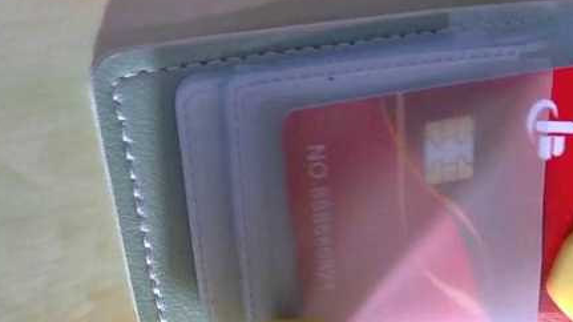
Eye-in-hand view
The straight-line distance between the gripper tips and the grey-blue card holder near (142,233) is 3 cm.
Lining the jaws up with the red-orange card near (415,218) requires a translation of 2 cm to the right and 2 cm up.
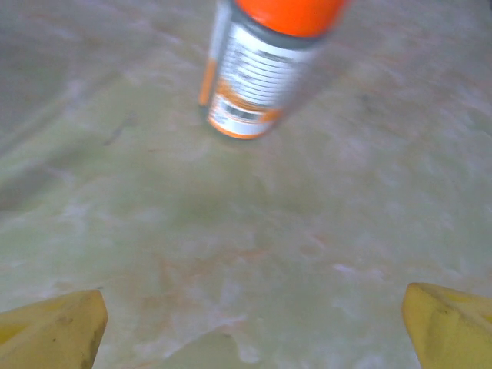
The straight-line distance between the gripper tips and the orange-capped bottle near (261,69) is 10 cm.
